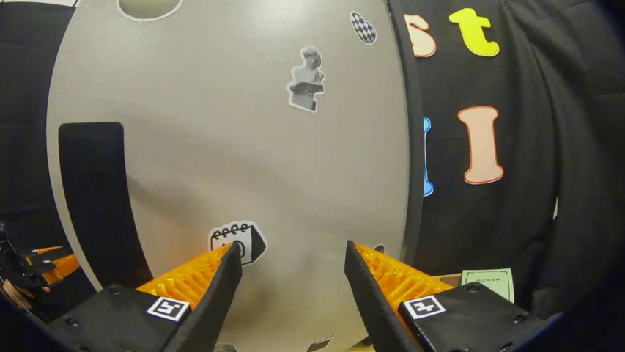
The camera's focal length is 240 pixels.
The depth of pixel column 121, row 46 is 7.5 cm.
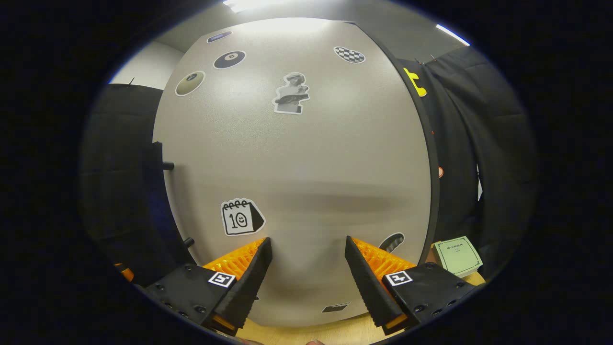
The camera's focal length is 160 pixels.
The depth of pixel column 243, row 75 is 14.6 cm.
